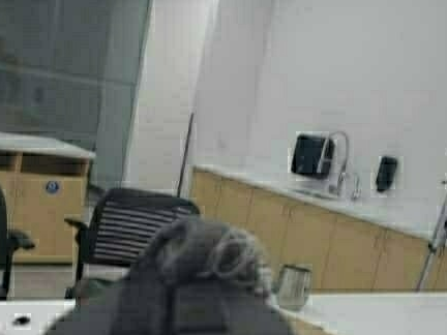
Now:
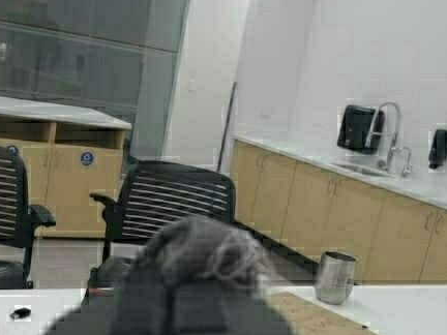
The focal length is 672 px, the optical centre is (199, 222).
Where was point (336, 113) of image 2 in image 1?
[289, 142]
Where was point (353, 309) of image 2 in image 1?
[310, 314]
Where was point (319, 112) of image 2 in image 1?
[272, 140]
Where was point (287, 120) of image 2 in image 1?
[242, 148]
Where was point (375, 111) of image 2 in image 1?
[325, 139]
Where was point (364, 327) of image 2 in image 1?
[320, 328]
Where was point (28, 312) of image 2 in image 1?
[27, 320]
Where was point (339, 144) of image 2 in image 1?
[293, 170]
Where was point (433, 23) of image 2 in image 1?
[375, 57]
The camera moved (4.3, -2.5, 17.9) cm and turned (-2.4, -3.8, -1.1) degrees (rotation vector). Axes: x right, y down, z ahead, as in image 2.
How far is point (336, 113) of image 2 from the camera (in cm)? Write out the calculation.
Same point in image 1: (289, 142)
Lens distortion: small
Without the rotation = (289, 142) rotated by (2.4, 3.8, 1.1) degrees = (337, 114)
Disparity in x = 337 - 336 = 1 px, too small to triangulate
Estimated depth ≈ 466.8 cm
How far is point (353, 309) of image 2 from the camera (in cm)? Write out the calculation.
Same point in image 1: (310, 314)
Lens distortion: small
Without the rotation = (310, 314) rotated by (2.4, 3.8, 1.1) degrees = (354, 289)
Disparity in y = 289 - 309 = -20 px
Pixels from centre = 289 - 222 = 67 px
Depth = (focal length × move down - pixels from centre × move ahead) / disparity = (672 × (-2.5) - 67 × 17.9) / (-20) = (-1680 - 1199.3) / (-20) = -2879.3 / (-20) = 144.0 cm
